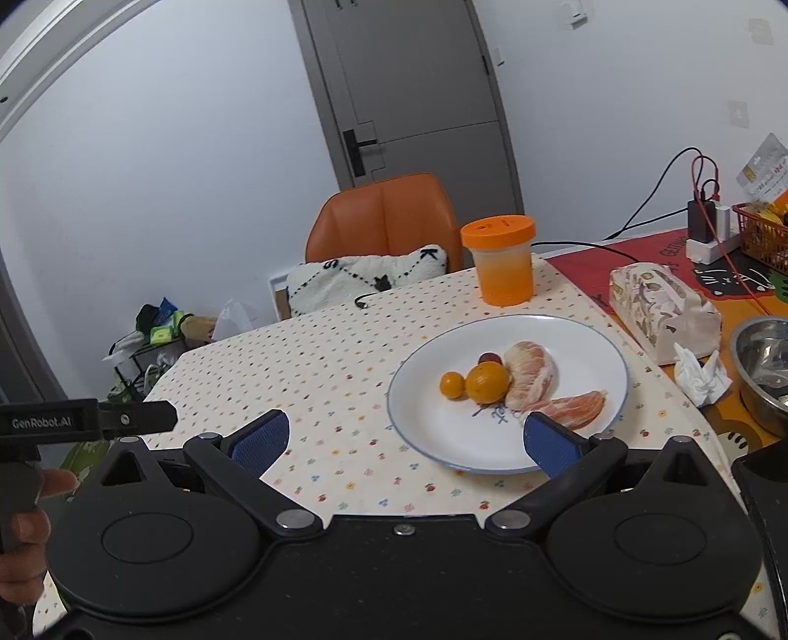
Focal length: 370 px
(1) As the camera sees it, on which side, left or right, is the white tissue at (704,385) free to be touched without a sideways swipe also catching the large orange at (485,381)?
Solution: right
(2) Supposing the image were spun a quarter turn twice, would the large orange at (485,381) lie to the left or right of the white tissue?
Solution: right
